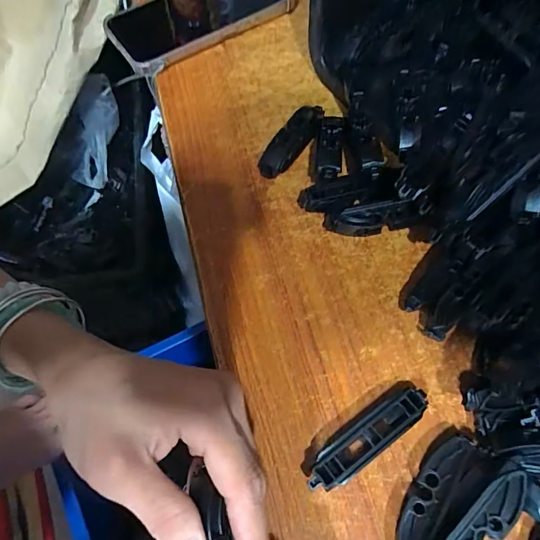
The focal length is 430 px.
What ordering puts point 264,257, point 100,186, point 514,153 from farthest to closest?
point 100,186, point 264,257, point 514,153

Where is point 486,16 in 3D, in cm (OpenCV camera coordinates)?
(15.2, -17.5, 31.7)

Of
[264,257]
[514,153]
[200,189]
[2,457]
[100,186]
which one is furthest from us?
[100,186]

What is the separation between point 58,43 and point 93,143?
6.78 inches

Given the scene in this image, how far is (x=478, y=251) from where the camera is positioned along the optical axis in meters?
0.262

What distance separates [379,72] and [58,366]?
12.99 inches

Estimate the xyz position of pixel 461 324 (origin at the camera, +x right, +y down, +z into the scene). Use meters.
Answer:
(0.115, 0.034, 0.253)

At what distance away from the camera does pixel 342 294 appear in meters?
0.286

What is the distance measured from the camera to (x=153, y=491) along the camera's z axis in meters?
0.156

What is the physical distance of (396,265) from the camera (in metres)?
0.296

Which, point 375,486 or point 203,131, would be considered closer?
point 375,486

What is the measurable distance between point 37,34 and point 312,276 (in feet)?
2.221

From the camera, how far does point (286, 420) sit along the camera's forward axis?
0.245 metres

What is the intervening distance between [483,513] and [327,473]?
2.94 inches

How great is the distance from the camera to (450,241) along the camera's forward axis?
27.3cm

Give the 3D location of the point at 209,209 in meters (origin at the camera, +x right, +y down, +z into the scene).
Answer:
(-0.045, -0.044, 0.330)

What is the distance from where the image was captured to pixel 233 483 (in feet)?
0.505

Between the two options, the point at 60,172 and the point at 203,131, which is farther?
the point at 60,172

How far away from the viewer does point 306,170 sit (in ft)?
1.126

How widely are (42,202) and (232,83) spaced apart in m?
0.514

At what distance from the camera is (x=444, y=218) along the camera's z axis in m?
0.273

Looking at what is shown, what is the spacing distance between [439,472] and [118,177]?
0.735m

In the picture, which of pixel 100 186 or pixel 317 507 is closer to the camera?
pixel 317 507
